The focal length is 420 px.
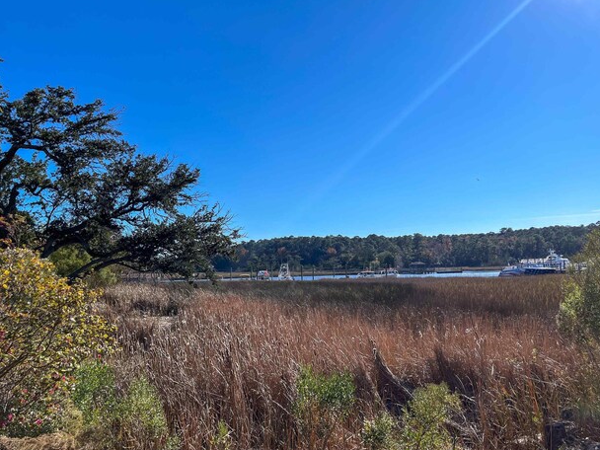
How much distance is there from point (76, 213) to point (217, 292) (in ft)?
19.4

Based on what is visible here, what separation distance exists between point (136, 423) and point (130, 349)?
9.94 feet

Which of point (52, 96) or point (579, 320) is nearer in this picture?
point (579, 320)

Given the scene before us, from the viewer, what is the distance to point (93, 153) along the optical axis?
12342 millimetres

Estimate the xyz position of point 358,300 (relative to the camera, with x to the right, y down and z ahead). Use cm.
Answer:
(231, 298, 1663)

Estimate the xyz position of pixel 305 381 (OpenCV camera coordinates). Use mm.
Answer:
(44, 1261, 3392)

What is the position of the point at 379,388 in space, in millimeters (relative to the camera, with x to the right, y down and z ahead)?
(1022, 2103, 5424)

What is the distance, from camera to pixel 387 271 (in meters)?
72.2

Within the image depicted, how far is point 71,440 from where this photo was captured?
311 centimetres

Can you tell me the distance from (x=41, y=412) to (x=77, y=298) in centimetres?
89

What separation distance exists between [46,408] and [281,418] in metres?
2.09

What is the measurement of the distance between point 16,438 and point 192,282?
37.1 feet

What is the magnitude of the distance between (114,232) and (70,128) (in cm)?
331

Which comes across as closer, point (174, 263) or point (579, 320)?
point (579, 320)

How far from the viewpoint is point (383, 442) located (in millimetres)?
2838

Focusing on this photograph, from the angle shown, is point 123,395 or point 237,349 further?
point 237,349

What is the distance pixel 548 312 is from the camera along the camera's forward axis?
10.8 metres

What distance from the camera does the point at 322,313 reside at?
368 inches

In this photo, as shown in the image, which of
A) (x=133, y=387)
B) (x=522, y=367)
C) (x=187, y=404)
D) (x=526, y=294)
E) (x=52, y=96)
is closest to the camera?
(x=133, y=387)

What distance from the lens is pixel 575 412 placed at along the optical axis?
4.19 metres

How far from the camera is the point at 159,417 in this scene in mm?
3429

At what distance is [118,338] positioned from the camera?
22.7ft

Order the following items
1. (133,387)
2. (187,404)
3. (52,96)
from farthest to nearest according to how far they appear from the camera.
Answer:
1. (52,96)
2. (187,404)
3. (133,387)
